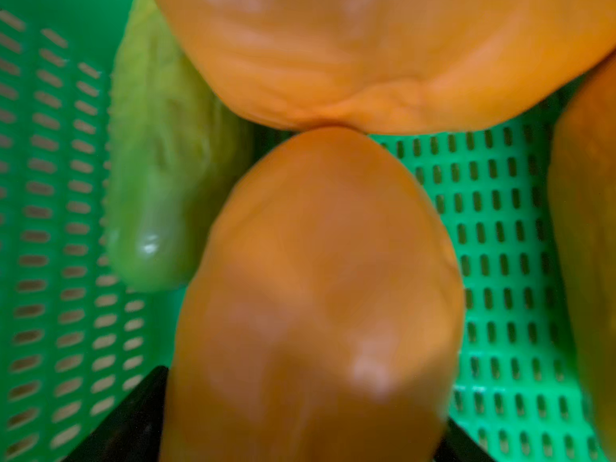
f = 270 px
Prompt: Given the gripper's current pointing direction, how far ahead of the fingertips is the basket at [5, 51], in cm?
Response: Roughly 5.4 cm ahead of the tips.

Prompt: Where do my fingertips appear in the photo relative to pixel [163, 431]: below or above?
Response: In the photo, the fingertips are above pixel [163, 431].

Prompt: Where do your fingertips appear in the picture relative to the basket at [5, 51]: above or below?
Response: The fingertips appear below the basket at [5, 51] in the picture.

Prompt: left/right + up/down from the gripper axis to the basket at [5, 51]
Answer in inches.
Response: The gripper should go 3.9 in to the left and 3.8 in up.

